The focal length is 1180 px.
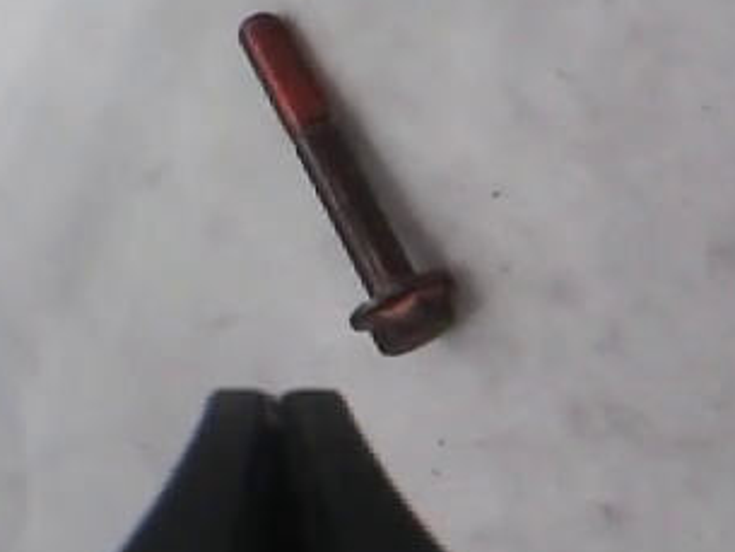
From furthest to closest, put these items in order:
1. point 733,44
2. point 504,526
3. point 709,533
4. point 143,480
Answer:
point 143,480 > point 504,526 > point 709,533 > point 733,44

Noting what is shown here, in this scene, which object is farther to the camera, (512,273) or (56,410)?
(56,410)

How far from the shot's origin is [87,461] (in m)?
0.333

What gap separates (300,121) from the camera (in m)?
0.230

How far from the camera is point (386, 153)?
22.8 cm

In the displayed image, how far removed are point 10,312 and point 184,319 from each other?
8.6 centimetres

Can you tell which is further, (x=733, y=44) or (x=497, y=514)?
(x=497, y=514)

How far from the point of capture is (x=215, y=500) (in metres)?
0.093

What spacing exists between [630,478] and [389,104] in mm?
79

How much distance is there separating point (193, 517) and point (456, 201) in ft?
0.443

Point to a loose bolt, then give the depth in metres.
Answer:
[343,191], 0.225 metres

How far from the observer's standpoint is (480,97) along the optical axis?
209mm

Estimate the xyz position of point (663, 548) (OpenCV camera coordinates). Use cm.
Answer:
(4.9, 4.5, 20.6)

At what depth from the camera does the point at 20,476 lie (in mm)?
363

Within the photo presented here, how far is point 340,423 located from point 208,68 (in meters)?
0.164

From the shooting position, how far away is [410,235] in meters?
0.229

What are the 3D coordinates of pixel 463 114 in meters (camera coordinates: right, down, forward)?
(0.018, -0.029, 0.213)

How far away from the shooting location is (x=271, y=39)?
0.234 meters
